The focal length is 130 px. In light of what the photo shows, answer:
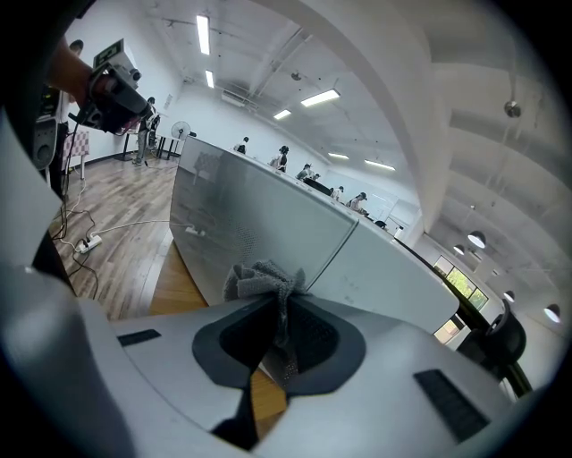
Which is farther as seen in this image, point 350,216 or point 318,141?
point 318,141

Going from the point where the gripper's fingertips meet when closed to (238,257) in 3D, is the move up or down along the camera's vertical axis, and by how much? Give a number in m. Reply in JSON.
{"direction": "up", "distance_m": 0.021}

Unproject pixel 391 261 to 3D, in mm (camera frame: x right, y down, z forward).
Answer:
(74, 24, 78)

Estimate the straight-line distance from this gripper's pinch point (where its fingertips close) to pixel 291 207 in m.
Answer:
0.071

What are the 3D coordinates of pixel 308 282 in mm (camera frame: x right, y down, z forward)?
(19, 45, 107)

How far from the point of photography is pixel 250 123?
4.398m

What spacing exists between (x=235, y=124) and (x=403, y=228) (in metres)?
7.193

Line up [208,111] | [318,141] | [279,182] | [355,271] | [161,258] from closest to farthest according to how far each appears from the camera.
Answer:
[355,271] → [279,182] → [161,258] → [208,111] → [318,141]

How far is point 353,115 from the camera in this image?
3038 mm

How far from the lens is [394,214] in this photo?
4046mm

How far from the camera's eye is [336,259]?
9.8 centimetres

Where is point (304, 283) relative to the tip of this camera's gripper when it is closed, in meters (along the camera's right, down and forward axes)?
(0.022, -0.007, 0.000)

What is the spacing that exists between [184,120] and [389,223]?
8.452 meters

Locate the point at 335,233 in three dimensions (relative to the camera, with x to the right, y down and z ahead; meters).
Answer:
(0.037, 0.005, 0.098)

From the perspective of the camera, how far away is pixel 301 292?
0.102 m

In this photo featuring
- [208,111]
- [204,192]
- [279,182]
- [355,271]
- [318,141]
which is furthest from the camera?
[318,141]

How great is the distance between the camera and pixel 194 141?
199 millimetres

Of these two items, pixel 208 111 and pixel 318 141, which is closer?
pixel 208 111

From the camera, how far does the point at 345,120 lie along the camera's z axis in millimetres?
3443

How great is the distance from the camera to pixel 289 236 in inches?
4.46

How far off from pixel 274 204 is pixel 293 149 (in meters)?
6.184

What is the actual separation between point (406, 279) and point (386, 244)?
0.029 metres

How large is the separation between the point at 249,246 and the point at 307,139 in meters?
6.700

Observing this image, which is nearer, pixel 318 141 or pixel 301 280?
pixel 301 280

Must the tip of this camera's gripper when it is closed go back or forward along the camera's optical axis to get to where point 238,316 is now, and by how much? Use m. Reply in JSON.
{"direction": "back", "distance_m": 0.038}

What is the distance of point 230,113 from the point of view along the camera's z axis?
13.015 feet

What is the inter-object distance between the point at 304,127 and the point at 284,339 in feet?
21.625
